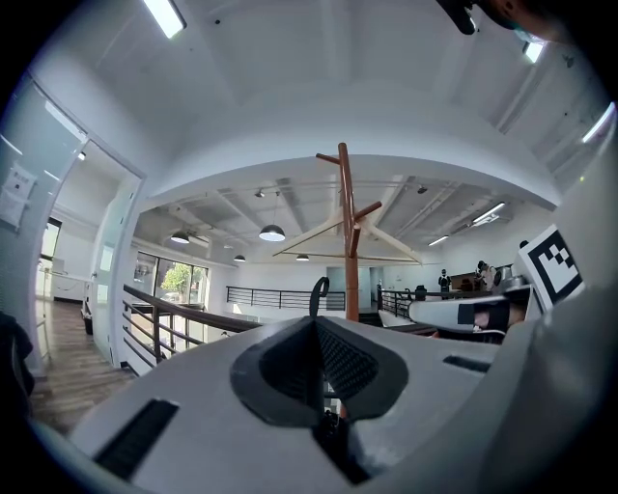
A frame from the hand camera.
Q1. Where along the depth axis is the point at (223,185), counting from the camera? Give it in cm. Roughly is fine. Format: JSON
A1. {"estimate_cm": 137}

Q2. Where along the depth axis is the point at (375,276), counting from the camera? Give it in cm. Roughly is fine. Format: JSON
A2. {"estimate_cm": 577}

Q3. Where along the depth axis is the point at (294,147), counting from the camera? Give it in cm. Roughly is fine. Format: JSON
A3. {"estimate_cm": 113}

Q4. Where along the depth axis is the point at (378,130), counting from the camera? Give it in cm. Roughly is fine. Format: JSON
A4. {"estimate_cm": 107}

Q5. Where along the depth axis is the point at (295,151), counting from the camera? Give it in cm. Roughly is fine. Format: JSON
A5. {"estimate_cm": 111}

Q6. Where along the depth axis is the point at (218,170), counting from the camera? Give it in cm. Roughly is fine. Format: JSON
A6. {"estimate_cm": 121}

